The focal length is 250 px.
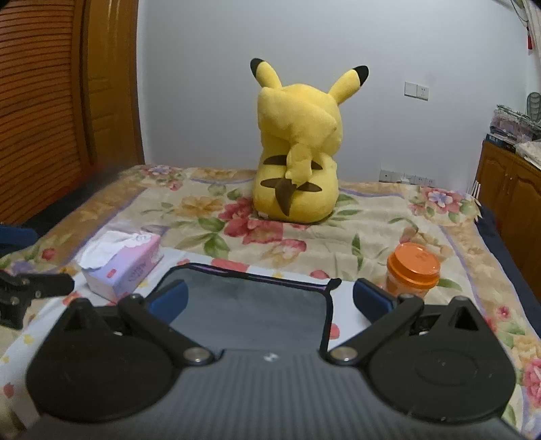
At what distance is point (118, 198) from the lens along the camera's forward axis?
70.1 cm

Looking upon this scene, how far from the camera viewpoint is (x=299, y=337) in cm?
32.0

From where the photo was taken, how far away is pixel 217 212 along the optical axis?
70.0 centimetres

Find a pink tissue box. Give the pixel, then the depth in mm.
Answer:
(124,267), 368 mm

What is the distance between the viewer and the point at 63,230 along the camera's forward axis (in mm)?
514

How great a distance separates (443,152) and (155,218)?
5.559 feet

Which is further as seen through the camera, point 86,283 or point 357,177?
point 357,177

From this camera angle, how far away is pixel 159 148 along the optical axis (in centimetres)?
176.4

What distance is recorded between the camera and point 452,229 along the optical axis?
0.64 meters

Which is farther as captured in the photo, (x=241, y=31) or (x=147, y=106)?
(x=147, y=106)

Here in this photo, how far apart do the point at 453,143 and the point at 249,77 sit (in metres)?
1.42

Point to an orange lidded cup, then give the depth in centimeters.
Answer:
(410, 270), 27.5 centimeters

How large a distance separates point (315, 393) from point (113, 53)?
1.95m

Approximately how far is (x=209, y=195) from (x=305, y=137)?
0.40 m

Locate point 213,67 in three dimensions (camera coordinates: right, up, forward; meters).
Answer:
(-0.389, 1.019, 1.386)

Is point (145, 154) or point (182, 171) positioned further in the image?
point (145, 154)

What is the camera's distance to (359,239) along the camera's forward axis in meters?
0.59

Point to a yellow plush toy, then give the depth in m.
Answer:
(298, 152), 0.546 m

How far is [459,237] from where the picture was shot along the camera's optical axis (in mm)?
601

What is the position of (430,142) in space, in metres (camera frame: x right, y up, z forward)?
(1.035, 0.525, 1.341)
